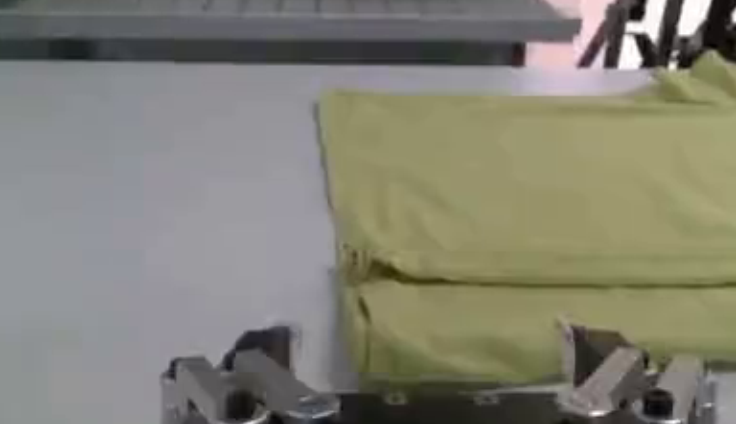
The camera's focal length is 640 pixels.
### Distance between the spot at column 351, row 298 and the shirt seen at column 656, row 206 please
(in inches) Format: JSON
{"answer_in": 8}

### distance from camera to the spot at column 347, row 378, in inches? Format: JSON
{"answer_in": 9}

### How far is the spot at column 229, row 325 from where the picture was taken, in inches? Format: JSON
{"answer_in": 10}

